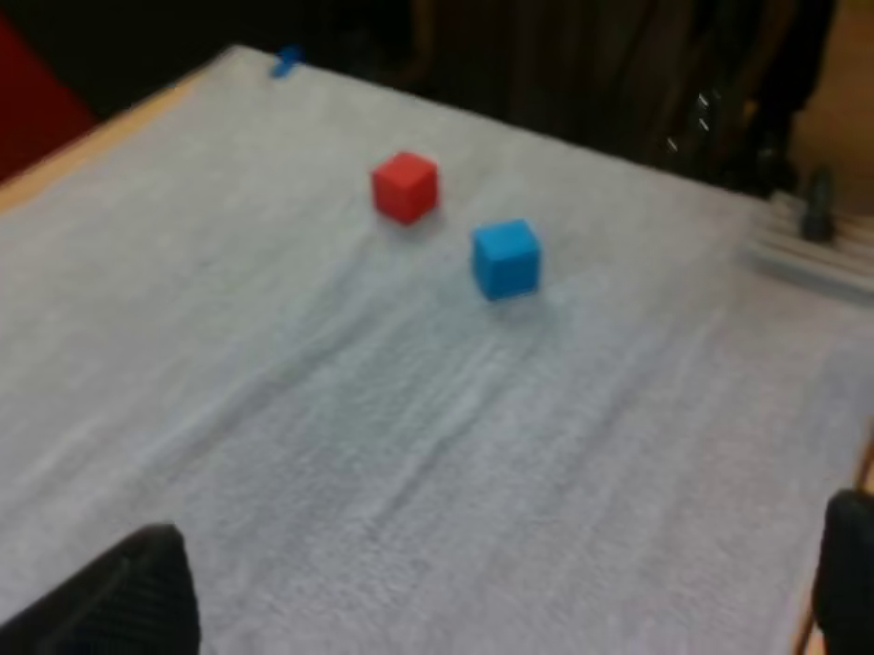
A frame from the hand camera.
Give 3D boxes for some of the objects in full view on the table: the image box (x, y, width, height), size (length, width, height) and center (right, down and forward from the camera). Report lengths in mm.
1. blue cube: [473, 220, 68, 80], [43, 39, 34], [48, -45, 585] mm

